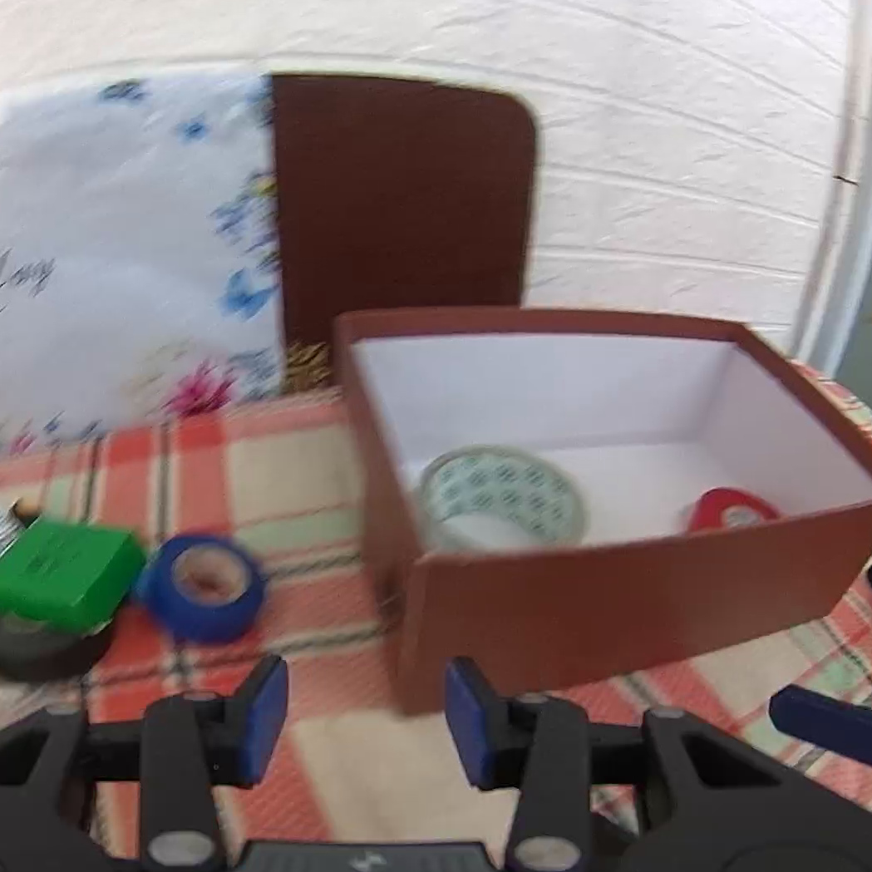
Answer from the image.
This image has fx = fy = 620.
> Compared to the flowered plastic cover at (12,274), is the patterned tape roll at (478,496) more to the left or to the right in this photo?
right
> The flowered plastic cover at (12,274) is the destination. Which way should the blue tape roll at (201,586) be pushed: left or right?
left
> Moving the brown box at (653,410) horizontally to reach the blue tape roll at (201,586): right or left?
left
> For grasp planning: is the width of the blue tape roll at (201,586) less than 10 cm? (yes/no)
yes
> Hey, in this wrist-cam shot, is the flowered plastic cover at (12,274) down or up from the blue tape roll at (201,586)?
up
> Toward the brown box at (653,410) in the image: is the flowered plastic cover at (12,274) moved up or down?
down
